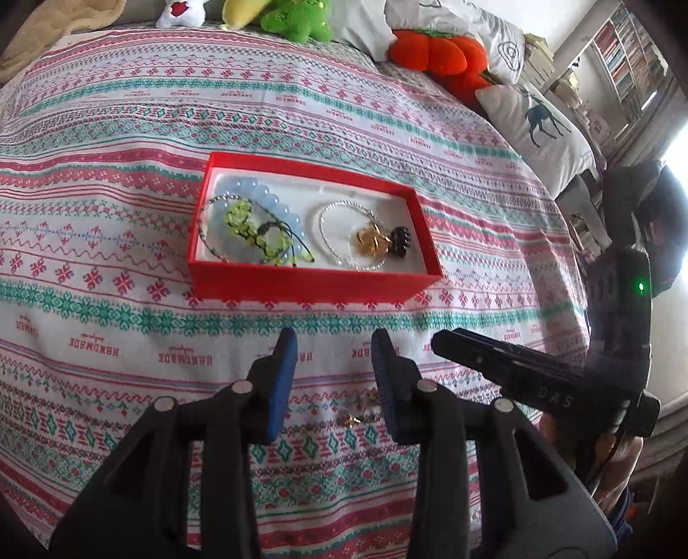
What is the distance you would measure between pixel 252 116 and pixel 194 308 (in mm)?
207

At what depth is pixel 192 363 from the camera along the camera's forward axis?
14.7cm

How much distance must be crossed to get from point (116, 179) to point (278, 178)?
14.9 centimetres

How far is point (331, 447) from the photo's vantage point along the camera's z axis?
0.496 feet

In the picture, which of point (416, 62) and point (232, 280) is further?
point (416, 62)

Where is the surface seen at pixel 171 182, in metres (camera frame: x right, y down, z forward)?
(-0.142, -0.078, 0.193)

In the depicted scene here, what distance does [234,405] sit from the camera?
6.6 cm

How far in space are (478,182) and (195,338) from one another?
466 millimetres

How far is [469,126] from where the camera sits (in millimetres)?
394

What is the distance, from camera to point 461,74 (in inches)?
21.83

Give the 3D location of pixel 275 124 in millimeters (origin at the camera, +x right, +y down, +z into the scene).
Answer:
(-61, -155, 248)

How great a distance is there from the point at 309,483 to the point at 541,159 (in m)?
0.837

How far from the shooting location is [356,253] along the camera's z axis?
198 millimetres

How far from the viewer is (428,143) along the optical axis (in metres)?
0.375

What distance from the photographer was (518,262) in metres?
0.345

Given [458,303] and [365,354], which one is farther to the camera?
[458,303]

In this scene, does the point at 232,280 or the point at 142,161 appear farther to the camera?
the point at 142,161

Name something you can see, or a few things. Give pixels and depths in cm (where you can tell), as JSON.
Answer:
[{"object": "black hair clip", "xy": [397, 242], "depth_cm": 20.0}, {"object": "orange plush", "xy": [434, 53], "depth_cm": 51.0}, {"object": "green bead bracelet", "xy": [244, 224]}, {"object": "silver chain", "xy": [339, 254]}, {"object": "blue bead bracelet", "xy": [257, 193]}, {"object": "red box", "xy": [300, 283], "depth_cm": 16.7}]
